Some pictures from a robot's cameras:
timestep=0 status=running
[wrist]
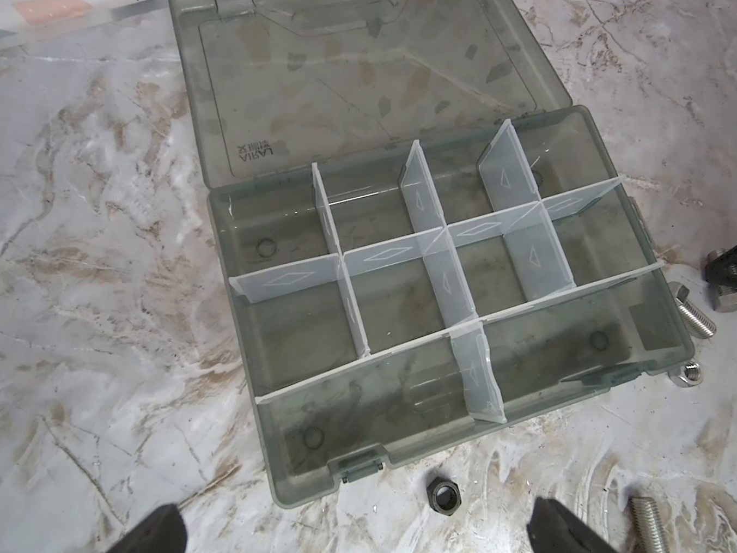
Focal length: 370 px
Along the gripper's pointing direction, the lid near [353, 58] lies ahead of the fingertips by 34.0 cm.
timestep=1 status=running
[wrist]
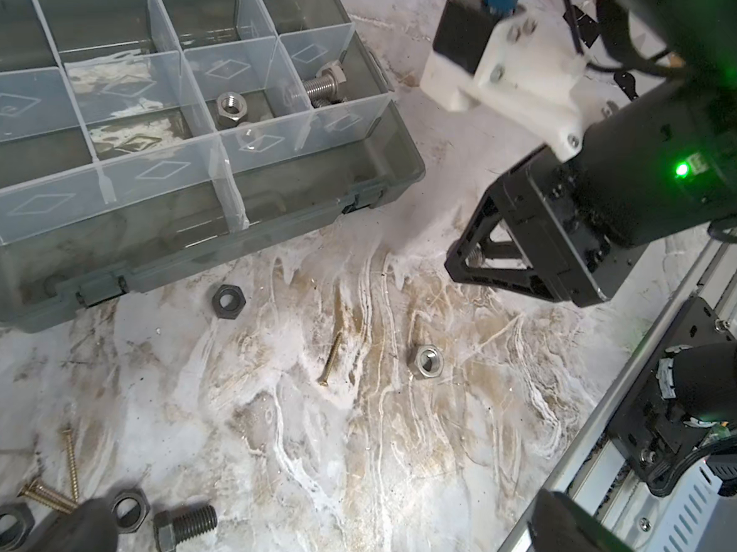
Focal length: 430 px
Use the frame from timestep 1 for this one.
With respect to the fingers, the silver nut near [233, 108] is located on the left.
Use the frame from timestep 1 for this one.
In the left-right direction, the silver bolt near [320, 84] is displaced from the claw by 0.2 cm to the left.
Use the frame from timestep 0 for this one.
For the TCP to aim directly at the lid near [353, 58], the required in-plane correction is 0.1 cm to the left and 13.4 cm up.
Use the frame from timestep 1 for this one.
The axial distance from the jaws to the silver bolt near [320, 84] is 31.4 cm.
